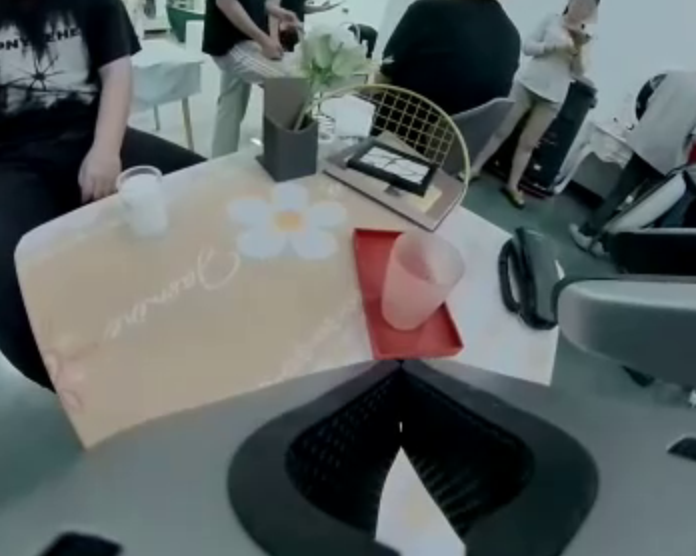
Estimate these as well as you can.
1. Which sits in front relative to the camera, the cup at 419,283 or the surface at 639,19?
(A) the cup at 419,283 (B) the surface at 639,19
(A)
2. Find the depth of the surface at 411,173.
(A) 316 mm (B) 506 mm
(B)
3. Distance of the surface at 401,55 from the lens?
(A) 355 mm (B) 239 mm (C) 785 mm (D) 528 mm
(C)
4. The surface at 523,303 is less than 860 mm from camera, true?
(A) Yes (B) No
(A)
